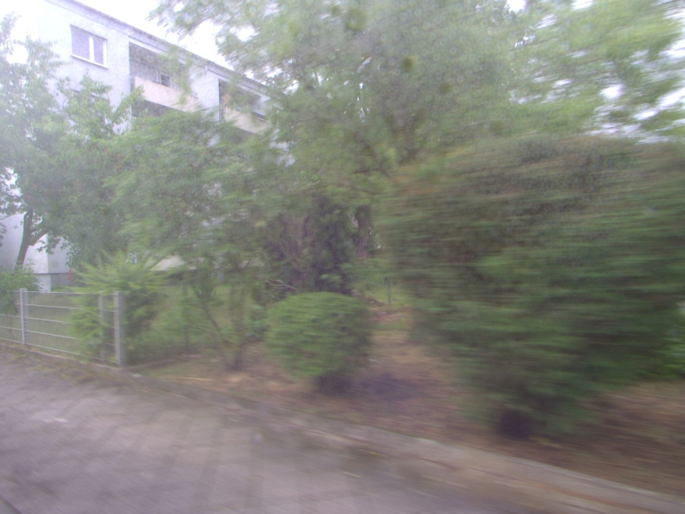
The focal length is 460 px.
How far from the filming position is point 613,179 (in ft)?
7.94

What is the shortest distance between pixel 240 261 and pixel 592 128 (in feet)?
12.1

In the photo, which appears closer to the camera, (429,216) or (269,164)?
(429,216)

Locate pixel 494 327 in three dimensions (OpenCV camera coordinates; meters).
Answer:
(0.87, 0.39, 2.65)

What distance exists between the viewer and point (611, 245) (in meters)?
2.33

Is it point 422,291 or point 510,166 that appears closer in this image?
point 510,166

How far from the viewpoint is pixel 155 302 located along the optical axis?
5978 mm

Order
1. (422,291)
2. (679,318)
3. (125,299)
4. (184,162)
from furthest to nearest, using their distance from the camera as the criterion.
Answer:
1. (125,299)
2. (184,162)
3. (422,291)
4. (679,318)

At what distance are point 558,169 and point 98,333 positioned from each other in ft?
18.1

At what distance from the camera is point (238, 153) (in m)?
4.33

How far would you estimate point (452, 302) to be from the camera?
114 inches

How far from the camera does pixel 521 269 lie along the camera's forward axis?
2544mm

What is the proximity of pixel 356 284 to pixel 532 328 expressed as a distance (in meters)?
5.58

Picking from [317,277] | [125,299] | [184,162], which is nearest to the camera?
[184,162]

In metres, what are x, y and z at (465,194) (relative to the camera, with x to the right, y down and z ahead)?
(0.70, -0.34, 2.69)

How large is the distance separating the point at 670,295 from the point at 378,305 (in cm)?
976

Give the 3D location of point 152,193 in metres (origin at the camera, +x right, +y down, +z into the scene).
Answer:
(-1.92, -0.62, 4.63)

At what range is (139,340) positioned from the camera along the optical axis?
5.85m

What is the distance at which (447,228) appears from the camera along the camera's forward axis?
280 cm

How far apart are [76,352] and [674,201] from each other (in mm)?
6716

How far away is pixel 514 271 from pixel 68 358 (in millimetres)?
6054

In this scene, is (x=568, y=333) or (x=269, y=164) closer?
(x=568, y=333)

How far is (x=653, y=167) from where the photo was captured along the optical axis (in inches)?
95.2
